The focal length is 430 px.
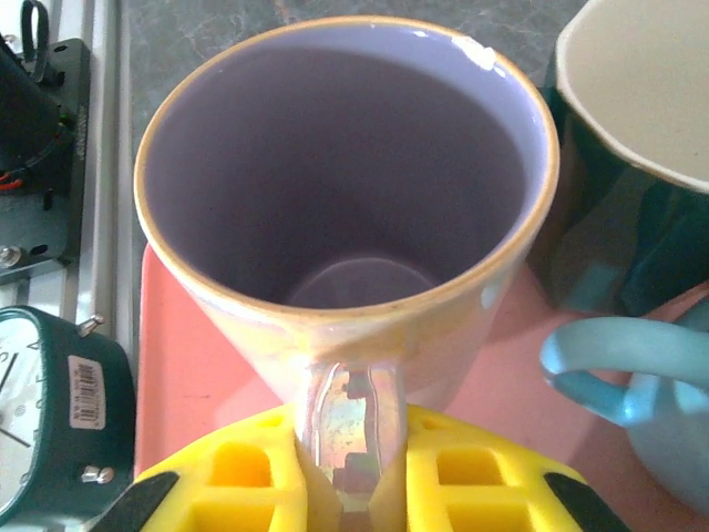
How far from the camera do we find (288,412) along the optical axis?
0.083 metres

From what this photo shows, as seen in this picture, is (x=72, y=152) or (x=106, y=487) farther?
(x=72, y=152)

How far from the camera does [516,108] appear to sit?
9.4 centimetres

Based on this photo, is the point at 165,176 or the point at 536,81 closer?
the point at 165,176

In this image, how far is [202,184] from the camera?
0.107 meters

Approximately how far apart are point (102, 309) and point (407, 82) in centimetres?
20.7

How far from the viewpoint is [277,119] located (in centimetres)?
12.2

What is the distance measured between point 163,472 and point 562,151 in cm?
11.7

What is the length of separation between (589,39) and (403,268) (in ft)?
0.310

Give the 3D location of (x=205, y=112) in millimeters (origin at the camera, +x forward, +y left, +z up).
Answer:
(105, 37, 36)

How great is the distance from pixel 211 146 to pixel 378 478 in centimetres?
8.5

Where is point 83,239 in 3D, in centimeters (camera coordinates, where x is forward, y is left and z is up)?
(25.7, 16.5, 1.3)

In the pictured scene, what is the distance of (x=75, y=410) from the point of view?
171 millimetres

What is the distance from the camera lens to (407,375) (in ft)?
0.293

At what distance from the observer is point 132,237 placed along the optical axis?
0.828ft

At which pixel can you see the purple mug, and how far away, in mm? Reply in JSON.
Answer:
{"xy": [345, 200], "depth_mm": 151}

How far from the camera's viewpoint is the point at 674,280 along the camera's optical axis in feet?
0.418

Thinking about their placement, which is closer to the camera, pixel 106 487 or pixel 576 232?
pixel 576 232
